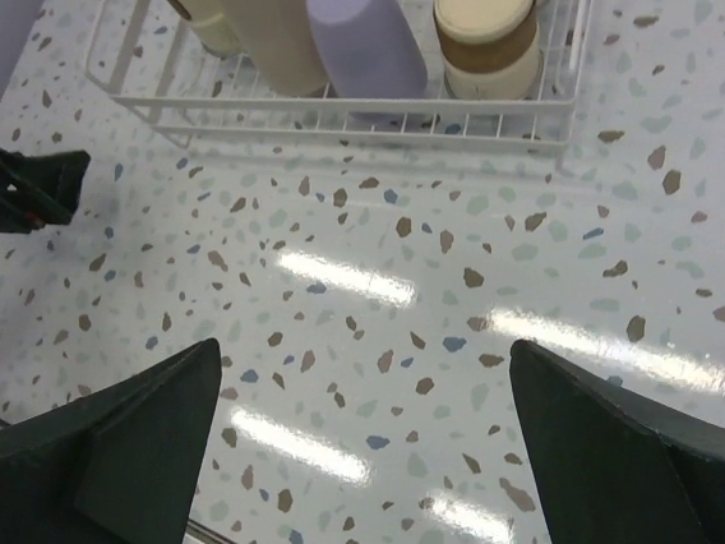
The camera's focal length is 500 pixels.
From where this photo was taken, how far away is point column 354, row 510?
Roughly 401 mm from the viewpoint.

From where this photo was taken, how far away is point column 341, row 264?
Roughly 462 mm from the viewpoint.

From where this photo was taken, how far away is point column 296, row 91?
Roughly 461 mm from the viewpoint.

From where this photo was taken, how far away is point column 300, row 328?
Roughly 459 mm from the viewpoint.

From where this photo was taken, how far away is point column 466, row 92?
Roughly 390 mm from the viewpoint.

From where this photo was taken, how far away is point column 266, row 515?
Roughly 424 mm from the viewpoint.

